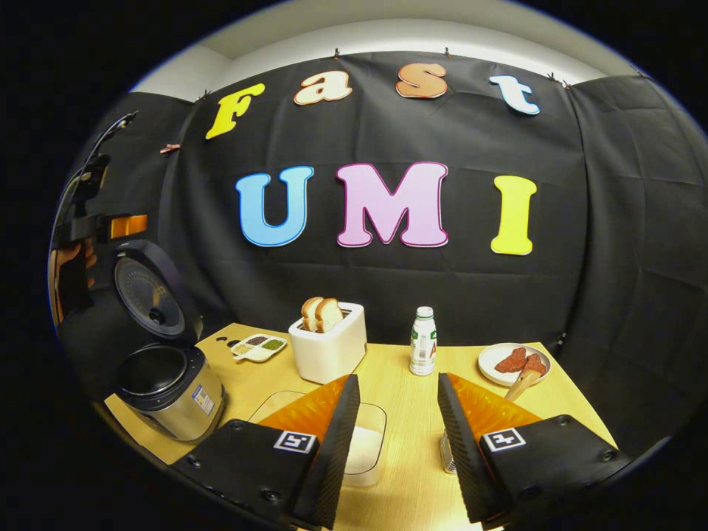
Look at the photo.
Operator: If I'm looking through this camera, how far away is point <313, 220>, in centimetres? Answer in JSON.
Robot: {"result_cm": 78.2}
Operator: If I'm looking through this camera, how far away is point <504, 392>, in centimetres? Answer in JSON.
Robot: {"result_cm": 37.4}
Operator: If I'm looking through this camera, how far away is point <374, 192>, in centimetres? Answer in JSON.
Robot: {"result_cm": 73.9}
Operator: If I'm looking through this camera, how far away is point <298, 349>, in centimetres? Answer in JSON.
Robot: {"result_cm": 49.8}
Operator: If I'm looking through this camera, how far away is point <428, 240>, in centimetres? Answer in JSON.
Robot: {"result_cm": 72.5}
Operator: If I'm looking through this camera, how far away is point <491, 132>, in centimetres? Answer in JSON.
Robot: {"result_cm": 62.2}
